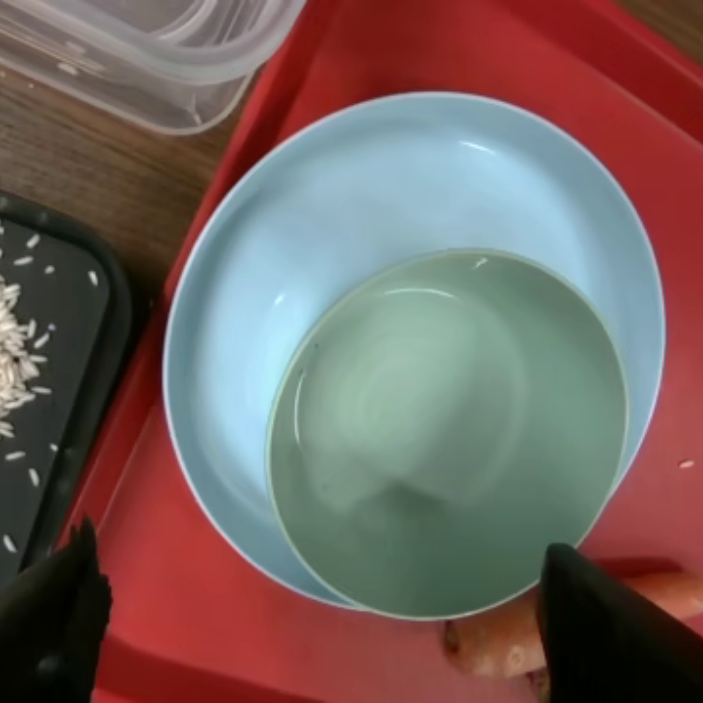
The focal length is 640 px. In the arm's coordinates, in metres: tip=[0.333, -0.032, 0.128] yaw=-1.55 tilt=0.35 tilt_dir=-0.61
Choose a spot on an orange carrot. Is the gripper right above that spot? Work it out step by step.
Orange carrot: pixel (493, 643)
Where the gripper would land: (240, 383)
Gap right in the picture: about 0.089 m
Gap up in the picture: about -0.096 m
Picture right, in the arm's axes = (cos(yaw), sin(yaw)) = (cos(-1.55), sin(-1.55)) = (0.021, -1.000)
Picture up, in the arm's axes = (-sin(yaw), cos(yaw)) = (1.000, 0.021)
Move = gap right * picture right + gap up * picture up = 0.089 * (0.021, -1.000) + (-0.096) * (1.000, 0.021) = (-0.094, -0.091) m
Target = tip + move = (0.333, -0.032) + (-0.094, -0.091) = (0.239, -0.123) m
Distance to move = sqrt((-0.094)^2 + (-0.091)^2) = 0.131 m
Lined up (within 0.02 m)? 0.131 >= 0.02, so no
